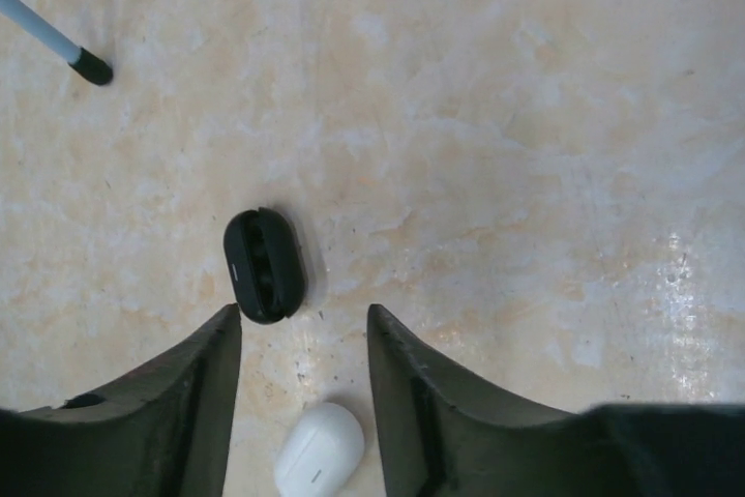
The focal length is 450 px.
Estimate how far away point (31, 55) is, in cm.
39.4
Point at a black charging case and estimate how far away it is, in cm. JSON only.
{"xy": [266, 269], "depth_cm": 25.4}
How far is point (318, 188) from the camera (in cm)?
25.9
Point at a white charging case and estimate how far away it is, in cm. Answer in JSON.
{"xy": [324, 447], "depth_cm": 23.9}
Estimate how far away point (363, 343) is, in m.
0.250
